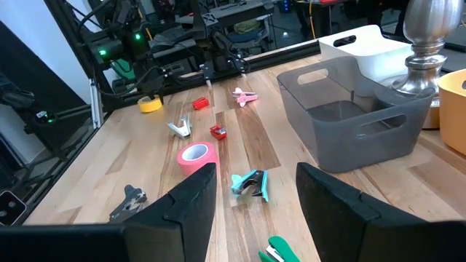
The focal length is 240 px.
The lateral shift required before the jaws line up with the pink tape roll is 3.0in to the left.
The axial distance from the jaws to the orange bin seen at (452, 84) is 7.1in.
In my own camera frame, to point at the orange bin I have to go up.
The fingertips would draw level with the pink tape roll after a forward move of 9.8in.
